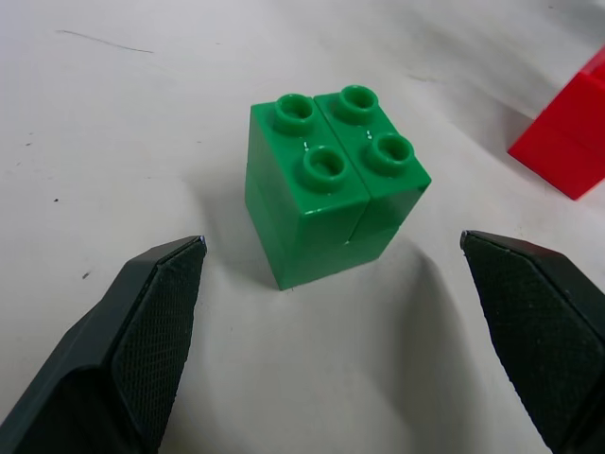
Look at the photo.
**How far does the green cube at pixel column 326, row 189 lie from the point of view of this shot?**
7.5 cm

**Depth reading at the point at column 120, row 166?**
11.3 cm

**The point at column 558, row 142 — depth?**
13.1 cm

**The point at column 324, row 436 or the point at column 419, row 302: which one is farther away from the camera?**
the point at column 419, row 302

